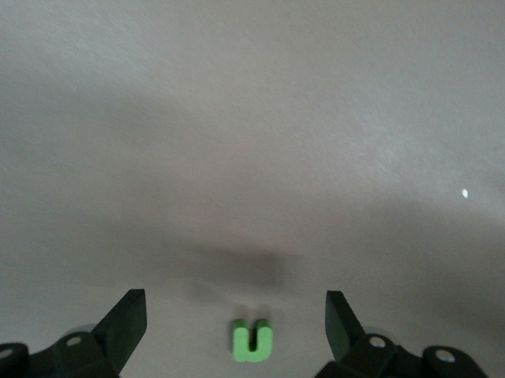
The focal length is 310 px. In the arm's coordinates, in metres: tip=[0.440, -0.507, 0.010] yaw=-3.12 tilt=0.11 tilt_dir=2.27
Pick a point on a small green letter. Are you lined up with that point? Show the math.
Small green letter: at (252, 340)
Going straight down, the gripper lands at: (235, 290)
Gap right in the picture ≈ 0.009 m
Gap up in the picture ≈ -0.033 m
Picture right, in the arm's axes = (cos(yaw), sin(yaw)) = (cos(-3.12), sin(-3.12)) = (-1.000, -0.022)
Picture up, in the arm's axes = (-sin(yaw), cos(yaw)) = (0.022, -1.000)
Move = gap right × picture right + gap up × picture up = 0.009 × (-1.000, -0.022) + (-0.033) × (0.022, -1.000) = (-0.010, 0.033) m
New position = tip + move = (0.440, -0.507) + (-0.010, 0.033) = (0.430, -0.474) m
Distance to move = √((-0.010)² + 0.033²) = 0.034 m
Lined up (within 0.02 m)? 0.034 ≥ 0.02, so no
